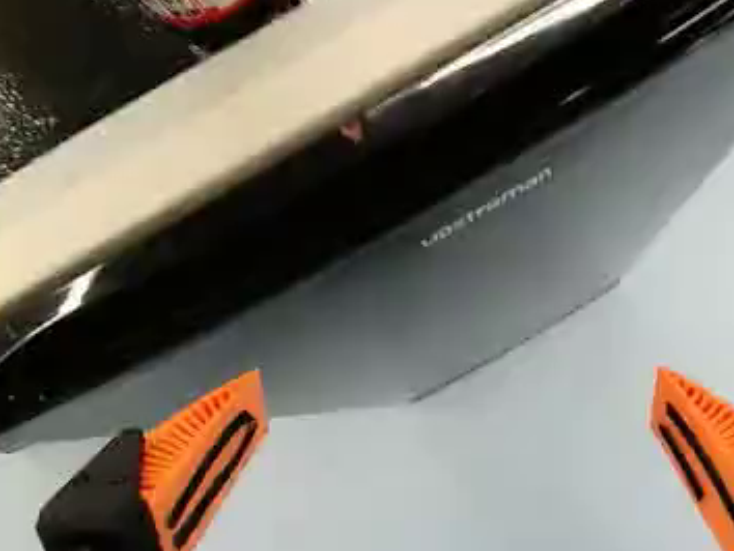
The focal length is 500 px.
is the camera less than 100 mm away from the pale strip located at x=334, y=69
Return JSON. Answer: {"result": false}
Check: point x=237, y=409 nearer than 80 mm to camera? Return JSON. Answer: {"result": false}
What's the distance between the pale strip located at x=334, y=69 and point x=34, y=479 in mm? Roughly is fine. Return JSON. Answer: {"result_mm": 1286}
